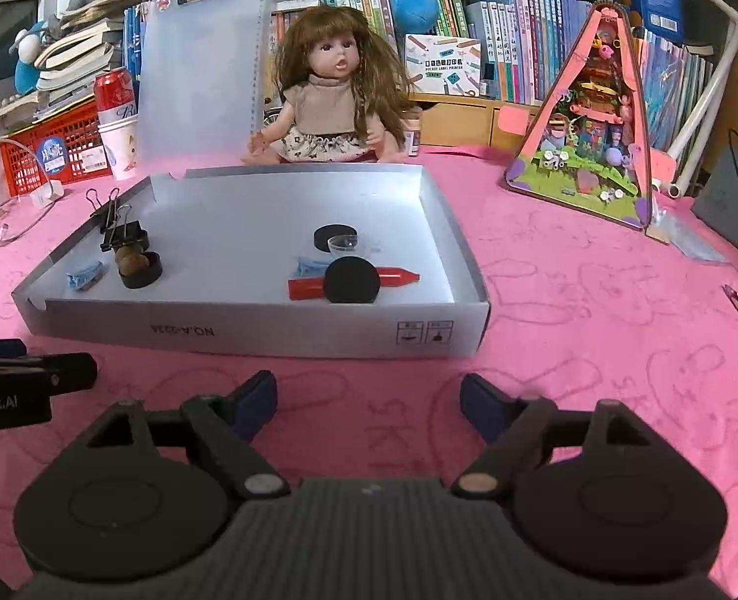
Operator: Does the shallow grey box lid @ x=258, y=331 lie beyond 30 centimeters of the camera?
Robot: no
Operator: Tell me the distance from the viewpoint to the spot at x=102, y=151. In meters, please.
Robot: 0.491 meters
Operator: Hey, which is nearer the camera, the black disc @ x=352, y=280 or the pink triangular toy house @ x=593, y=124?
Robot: the black disc
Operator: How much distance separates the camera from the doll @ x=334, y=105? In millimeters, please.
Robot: 438 millimeters
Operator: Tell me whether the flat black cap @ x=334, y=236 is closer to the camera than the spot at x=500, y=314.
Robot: no
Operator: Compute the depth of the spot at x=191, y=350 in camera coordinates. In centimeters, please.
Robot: 18.0 centimeters
